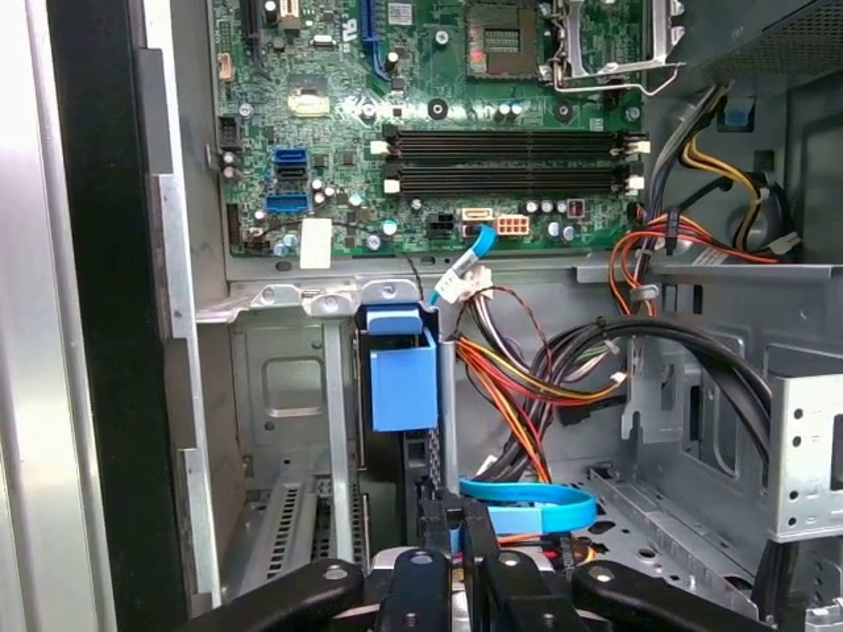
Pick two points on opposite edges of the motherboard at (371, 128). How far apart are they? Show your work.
Actual size ~ 24.3 cm
Opposite edges: (219, 128), (640, 128)
Apparent size = 640 - 219 = 421 px
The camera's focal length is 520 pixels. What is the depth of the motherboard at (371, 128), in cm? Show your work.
Distance from the camera = focal length * actual size / apparent size = 520 * 24.3 / 421 = 30.0 cm
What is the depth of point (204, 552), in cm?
15.1
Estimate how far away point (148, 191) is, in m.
0.14
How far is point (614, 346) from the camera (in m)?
0.31
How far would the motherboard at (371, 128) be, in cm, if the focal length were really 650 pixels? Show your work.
Distance from the camera = focal length * actual size / apparent size = 650 * 24.3 / 421 = 37.5 cm
